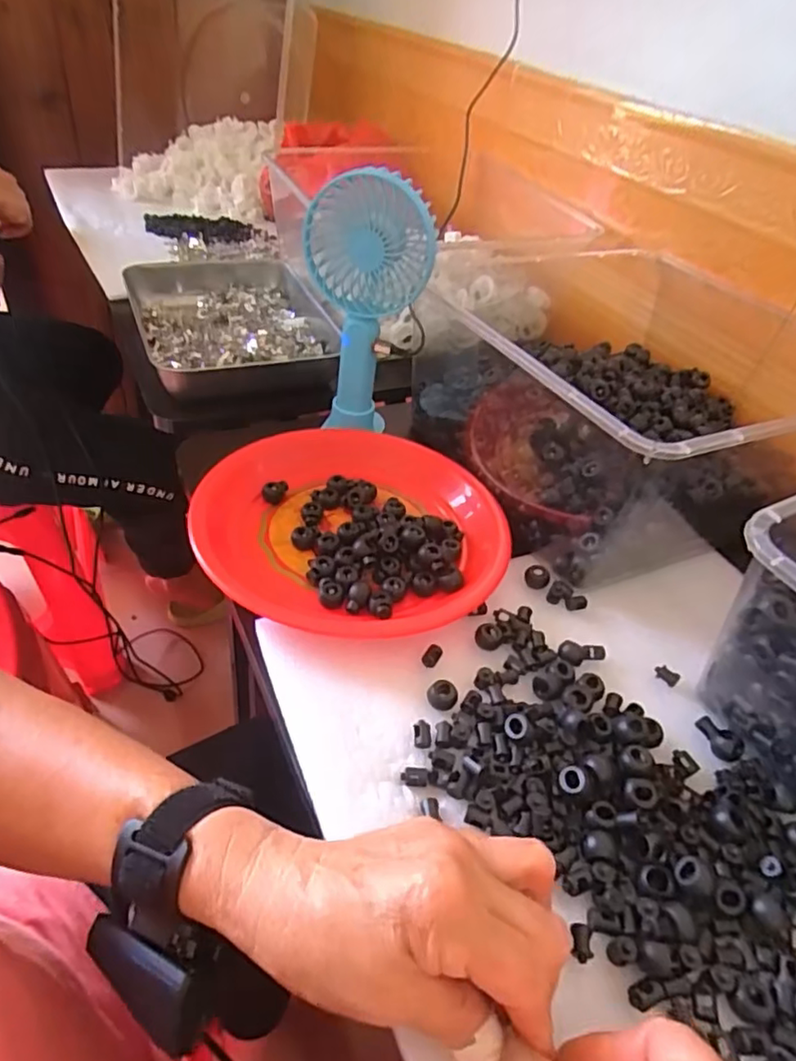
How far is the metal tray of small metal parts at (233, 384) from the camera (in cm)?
67.7
